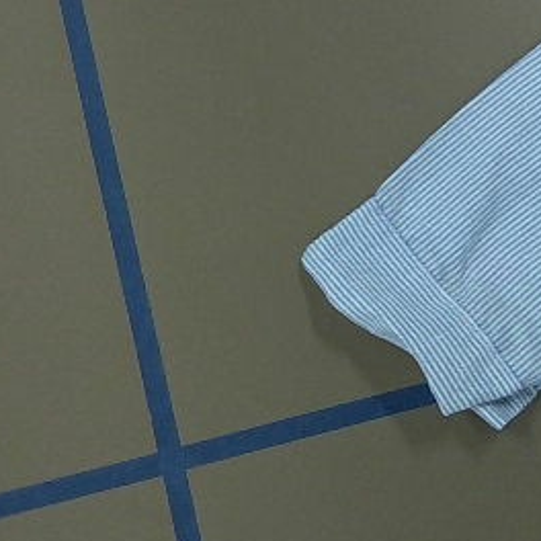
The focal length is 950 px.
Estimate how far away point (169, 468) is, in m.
0.413
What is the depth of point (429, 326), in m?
0.416
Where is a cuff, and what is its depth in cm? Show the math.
Position in the image: (365, 267)
Edges: (333, 228), (497, 425)
Span in pixels = √((497 − 333)² + (425 − 228)²) = 256 px
True span ≈ 11.2 cm
Depth = focal length × true span ÷ span in pixels = 950 × 11.2 ÷ 256 = 41.6 cm
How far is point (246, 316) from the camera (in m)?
0.425
